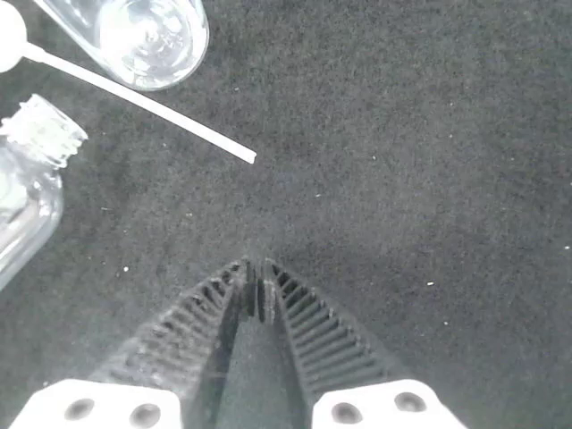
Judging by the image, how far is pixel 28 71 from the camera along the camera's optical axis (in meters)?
0.143

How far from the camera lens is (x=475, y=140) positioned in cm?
14.1

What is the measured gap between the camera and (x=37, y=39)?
0.143m

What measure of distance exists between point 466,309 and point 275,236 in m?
0.068

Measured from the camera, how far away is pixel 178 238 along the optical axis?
139 millimetres

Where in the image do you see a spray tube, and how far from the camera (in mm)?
[157,108], 141 mm

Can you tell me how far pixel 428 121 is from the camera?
5.56 inches

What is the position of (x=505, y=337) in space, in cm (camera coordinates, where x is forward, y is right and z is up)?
(13.4, 7.5, -4.2)

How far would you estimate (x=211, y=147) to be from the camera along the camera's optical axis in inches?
5.55

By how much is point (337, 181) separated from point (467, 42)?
0.223 feet

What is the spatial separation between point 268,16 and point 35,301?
0.126m

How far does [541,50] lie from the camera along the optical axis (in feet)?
0.468

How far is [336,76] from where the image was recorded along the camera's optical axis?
143 mm

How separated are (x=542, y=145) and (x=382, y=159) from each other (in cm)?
5.6

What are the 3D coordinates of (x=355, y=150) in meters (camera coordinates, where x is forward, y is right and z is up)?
(0.141, 0.026, 0.021)
